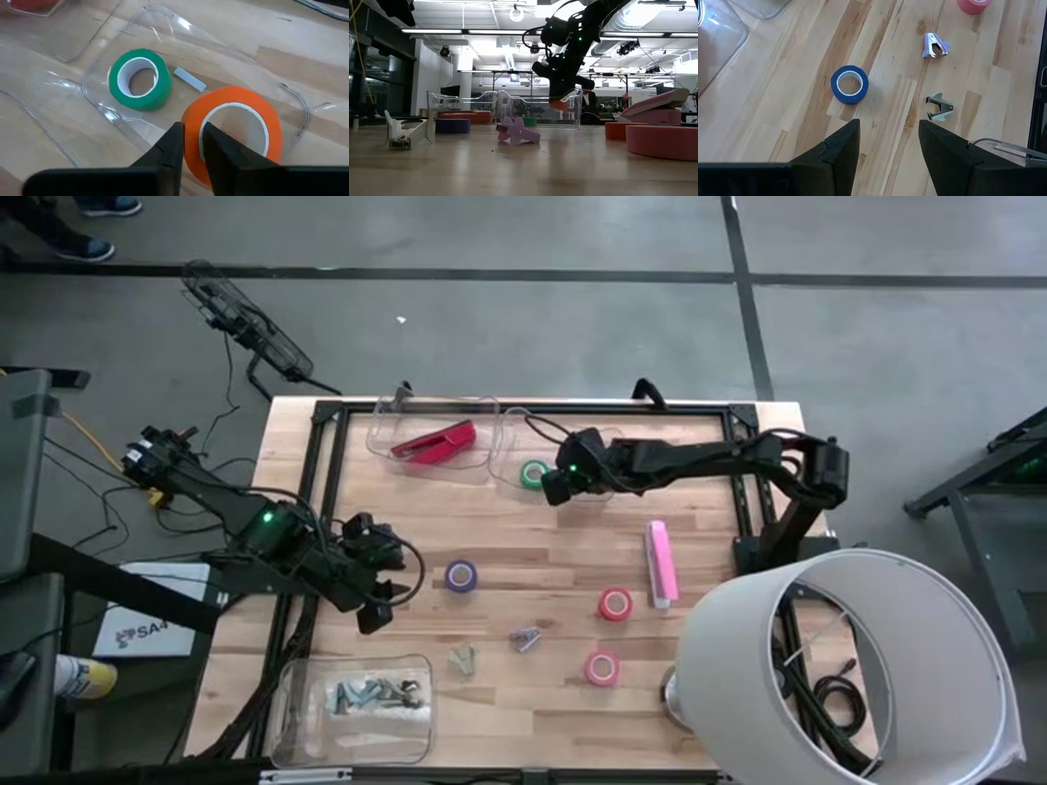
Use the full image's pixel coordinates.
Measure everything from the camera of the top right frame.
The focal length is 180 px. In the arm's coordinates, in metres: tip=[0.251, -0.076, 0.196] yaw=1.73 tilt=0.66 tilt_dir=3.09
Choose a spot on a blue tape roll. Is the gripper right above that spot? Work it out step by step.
Blue tape roll: at (849, 84)
Spot straight below the gripper: (862, 144)
Error right in the picture: about -0.024 m
Error up in the picture: about 0.102 m
Picture right, in the arm's axes = (cos(yaw), sin(yaw)) = (cos(1.73), sin(1.73)) = (-0.159, 0.987)
Picture up, in the arm's axes = (-sin(yaw), cos(yaw)) = (-0.987, -0.159)
Move = error right * picture right + error up * picture up = -0.024 * (-0.159, 0.987) + 0.102 * (-0.987, -0.159) = (-0.097, -0.040) m
New position = tip + move = (0.251, -0.076) + (-0.097, -0.040) = (0.154, -0.116) m
Length of the move = sqrt((-0.097)^2 + (-0.040)^2) = 0.105 m
Lined up (within 0.02 m)? 0.105 >= 0.02, so no
